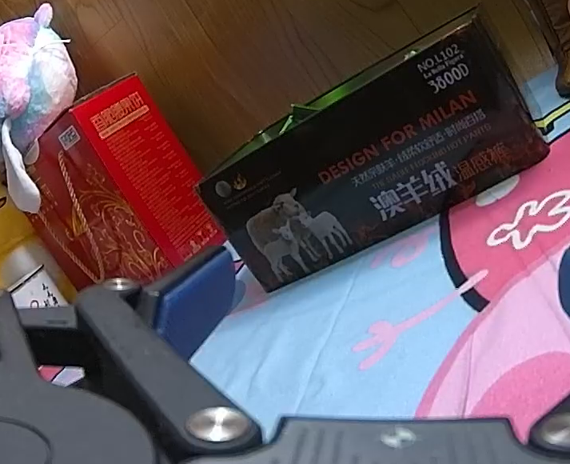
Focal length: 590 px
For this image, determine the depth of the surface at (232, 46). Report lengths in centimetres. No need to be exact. The camera is 56 cm from the surface at (232, 46).
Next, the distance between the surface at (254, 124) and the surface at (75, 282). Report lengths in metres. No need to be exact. Estimated: 0.29 m.
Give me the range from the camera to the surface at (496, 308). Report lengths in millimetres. It's about 211 mm away.
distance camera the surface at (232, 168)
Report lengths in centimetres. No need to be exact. 35 cm, roughly.
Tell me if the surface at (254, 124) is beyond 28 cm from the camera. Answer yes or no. yes
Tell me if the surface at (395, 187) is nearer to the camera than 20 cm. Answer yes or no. no
